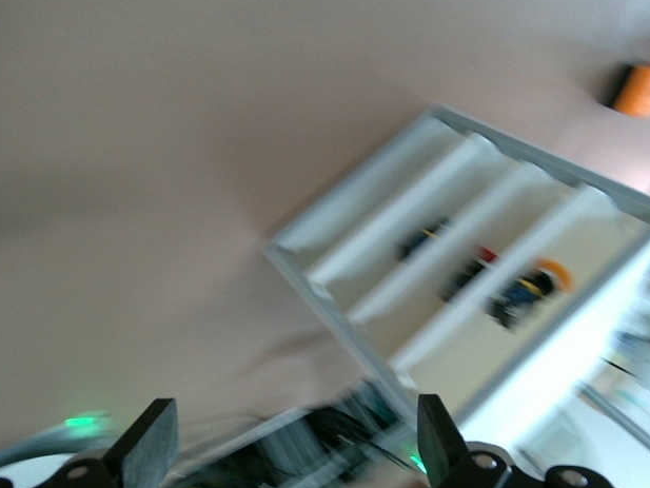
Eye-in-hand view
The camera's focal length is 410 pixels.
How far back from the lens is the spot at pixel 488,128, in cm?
45.8 cm

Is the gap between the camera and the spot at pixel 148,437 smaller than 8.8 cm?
nope

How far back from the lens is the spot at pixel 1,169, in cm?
30.7 cm

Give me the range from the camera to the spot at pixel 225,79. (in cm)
36.5 cm

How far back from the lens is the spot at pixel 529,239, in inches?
14.8 in

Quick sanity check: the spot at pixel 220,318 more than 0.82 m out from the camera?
nope

